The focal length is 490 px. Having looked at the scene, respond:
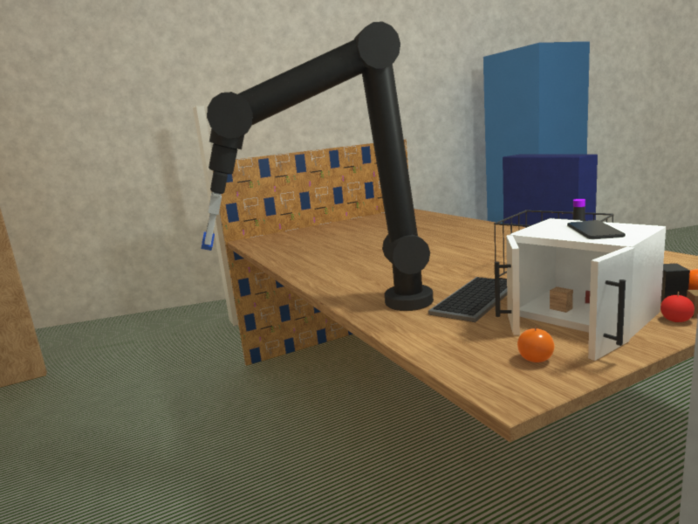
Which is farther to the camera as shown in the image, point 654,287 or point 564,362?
point 654,287

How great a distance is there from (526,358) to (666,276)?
482mm

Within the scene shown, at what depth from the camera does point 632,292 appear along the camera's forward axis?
39.86 inches

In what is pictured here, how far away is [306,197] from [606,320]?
1.870 meters

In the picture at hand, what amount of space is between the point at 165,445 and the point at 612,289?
1.783 meters

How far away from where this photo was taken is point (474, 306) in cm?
125.3

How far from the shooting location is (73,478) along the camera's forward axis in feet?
6.112

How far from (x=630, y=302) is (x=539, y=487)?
0.868 meters

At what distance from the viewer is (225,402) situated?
7.533 feet

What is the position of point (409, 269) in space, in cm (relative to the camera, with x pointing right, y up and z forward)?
(15.9, -1.9, 129.4)

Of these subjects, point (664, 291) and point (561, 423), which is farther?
point (561, 423)

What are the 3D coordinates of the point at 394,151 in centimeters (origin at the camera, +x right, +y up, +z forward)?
(11.4, 27.6, 123.0)

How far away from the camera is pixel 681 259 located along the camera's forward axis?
1.503 meters

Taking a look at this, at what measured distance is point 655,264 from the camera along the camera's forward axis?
1.086 m

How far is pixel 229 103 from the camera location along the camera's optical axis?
111.6cm

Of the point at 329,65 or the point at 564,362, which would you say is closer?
the point at 564,362

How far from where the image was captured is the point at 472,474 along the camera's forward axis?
1669 millimetres
